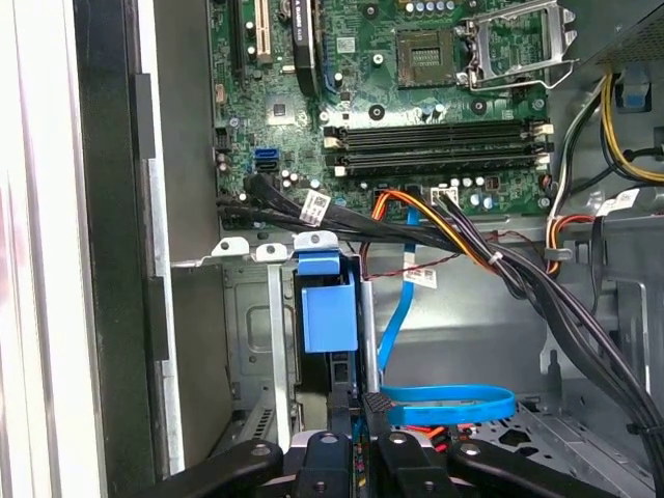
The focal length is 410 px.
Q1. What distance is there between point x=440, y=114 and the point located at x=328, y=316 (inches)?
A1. 8.1 inches.

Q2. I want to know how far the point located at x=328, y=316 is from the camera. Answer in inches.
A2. 6.5 inches.

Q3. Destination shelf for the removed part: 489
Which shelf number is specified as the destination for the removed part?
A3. The specified destination is shelf 489.

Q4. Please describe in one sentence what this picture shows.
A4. The picture shows the inside of an open desktop computer, with a green circuit board at the top, bundles of wiring across the middle and a black gripper reaching in from the bottom edge.

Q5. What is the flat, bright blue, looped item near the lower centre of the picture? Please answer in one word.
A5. Cable

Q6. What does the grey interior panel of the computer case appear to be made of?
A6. It appears to be made of metal.

